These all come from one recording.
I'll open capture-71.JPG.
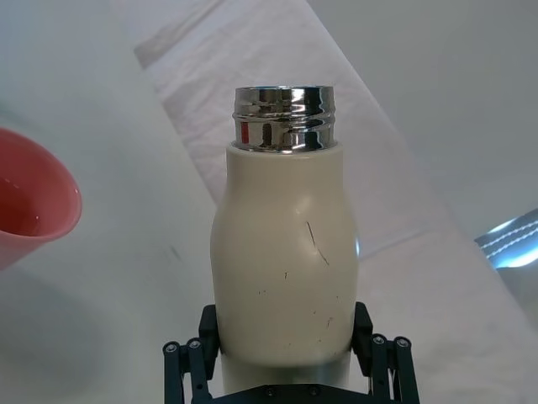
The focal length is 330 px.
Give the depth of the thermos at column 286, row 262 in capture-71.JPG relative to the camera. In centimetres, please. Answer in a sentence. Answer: Its depth is about 12.1 centimeters.
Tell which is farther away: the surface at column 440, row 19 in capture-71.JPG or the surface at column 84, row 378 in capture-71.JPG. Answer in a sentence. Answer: That's the surface at column 440, row 19 in capture-71.JPG.
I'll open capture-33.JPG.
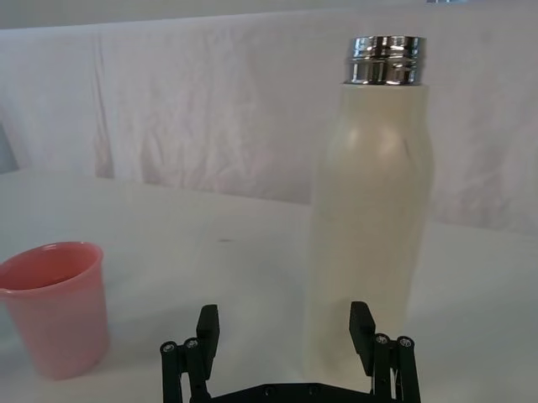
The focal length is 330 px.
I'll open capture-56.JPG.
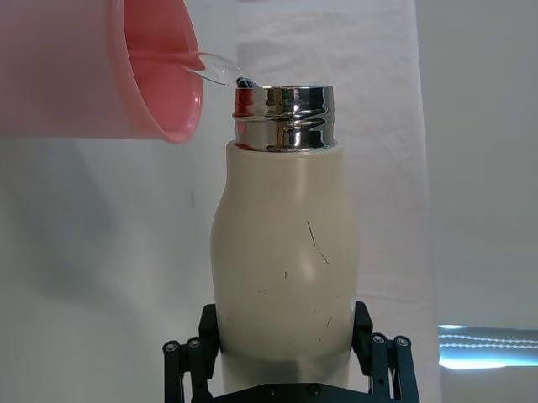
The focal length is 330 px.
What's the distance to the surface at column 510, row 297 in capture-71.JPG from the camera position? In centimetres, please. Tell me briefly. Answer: About 47.9 centimeters.
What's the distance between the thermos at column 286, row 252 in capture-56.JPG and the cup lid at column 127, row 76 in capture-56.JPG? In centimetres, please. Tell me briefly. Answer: Best guess: 8.0 centimeters.
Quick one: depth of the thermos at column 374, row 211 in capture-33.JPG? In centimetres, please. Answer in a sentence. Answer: The camera is 17.0 centimeters from the thermos at column 374, row 211 in capture-33.JPG.
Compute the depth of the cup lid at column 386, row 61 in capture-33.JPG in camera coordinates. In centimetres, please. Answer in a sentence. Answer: The cup lid at column 386, row 61 in capture-33.JPG sits about 16.3 centimeters away.
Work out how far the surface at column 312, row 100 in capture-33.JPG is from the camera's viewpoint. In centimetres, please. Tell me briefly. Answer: 57.3 centimeters or so.
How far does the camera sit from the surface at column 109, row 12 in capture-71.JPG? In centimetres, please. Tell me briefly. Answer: Maybe 61.4 centimeters.
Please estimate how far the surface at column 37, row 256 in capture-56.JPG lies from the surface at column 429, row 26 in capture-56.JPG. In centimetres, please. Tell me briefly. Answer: Somewhere around 85.1 centimeters.
